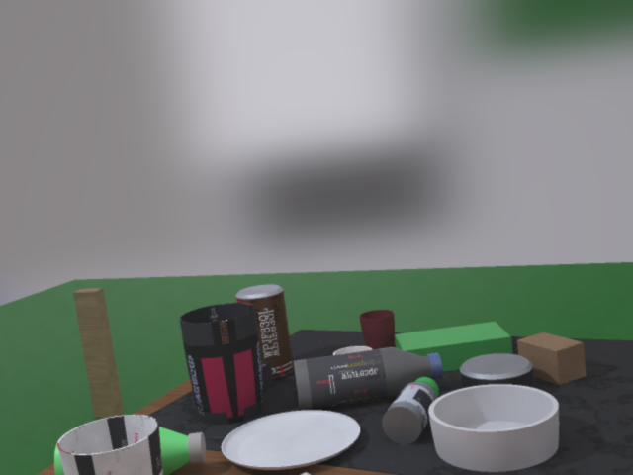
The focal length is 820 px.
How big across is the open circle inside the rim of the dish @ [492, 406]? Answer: ~0.118 meters.
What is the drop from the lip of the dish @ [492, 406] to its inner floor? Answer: ~0.039 meters.
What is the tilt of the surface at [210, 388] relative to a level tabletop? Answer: ~87 degrees.
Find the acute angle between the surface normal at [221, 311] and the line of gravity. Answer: ~90 degrees.
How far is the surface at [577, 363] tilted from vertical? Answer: ~0 degrees.
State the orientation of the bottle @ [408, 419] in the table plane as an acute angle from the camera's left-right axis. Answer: ~69 degrees.
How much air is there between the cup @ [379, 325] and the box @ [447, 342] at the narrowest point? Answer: ~0.009 meters.
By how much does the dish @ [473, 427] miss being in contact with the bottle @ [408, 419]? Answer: ~0.011 meters.
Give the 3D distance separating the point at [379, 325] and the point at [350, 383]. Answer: ~0.184 meters.
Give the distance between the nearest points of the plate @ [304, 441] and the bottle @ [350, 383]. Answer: ~0.010 meters.
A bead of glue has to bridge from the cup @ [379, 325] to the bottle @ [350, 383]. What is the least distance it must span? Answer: ~0.114 meters.
